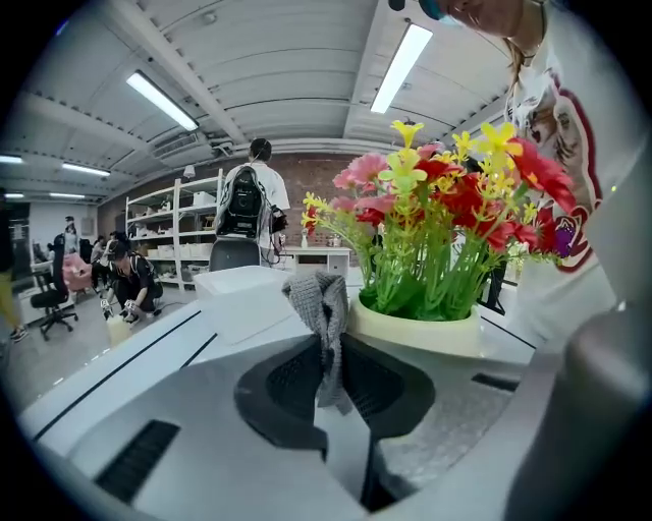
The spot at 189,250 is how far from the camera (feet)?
7.0

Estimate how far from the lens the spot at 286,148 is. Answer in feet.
7.7

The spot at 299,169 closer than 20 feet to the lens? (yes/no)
yes

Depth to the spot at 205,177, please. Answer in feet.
8.3

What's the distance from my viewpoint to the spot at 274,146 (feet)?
7.5

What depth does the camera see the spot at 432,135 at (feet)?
6.9

